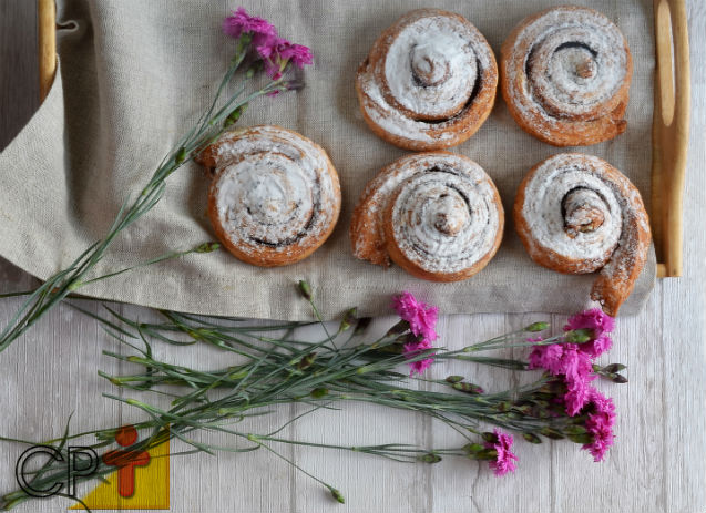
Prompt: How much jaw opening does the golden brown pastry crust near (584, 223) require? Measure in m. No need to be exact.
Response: 0.09m

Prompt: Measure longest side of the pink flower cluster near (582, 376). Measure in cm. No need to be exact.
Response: 11cm

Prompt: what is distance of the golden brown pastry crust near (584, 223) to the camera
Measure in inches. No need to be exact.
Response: 27in

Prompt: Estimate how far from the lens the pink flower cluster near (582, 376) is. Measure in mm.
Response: 700mm

